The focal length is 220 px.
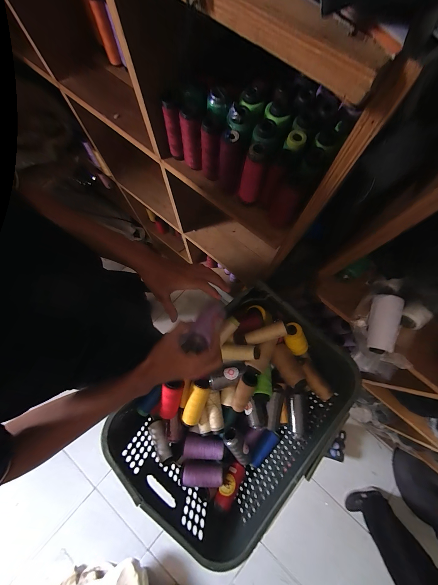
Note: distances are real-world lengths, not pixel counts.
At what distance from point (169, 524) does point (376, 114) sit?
0.755m

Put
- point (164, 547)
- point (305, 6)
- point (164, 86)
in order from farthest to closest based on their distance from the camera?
point (164, 547) > point (164, 86) > point (305, 6)

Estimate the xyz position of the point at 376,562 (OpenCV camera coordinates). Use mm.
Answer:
(751, 1288, 1045)

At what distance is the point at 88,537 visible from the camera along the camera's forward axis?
1.094 m

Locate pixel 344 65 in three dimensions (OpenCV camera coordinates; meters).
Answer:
(0.099, -0.179, 0.177)

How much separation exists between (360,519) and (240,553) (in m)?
1.113

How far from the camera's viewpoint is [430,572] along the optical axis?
78.1 cm

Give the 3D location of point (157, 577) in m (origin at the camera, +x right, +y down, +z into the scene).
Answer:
(-0.287, 1.335, 1.032)

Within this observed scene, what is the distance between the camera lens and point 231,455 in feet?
1.947

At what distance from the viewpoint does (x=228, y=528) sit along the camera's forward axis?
0.518m

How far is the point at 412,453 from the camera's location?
1050 mm

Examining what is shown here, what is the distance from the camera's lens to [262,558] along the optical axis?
108.6cm

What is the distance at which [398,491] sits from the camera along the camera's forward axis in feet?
3.737

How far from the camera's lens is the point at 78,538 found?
1.100m

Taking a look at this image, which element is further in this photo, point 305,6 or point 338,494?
point 338,494

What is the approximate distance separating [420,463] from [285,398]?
1.013m

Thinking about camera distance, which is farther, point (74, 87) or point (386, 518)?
point (386, 518)

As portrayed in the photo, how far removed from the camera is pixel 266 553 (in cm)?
109.6

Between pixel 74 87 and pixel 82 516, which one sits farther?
pixel 82 516

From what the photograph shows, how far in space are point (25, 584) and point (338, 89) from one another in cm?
202.7

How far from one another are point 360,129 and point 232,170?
0.244 m

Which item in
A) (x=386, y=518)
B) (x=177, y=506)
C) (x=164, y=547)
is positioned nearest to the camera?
(x=177, y=506)

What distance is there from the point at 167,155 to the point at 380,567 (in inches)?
74.50
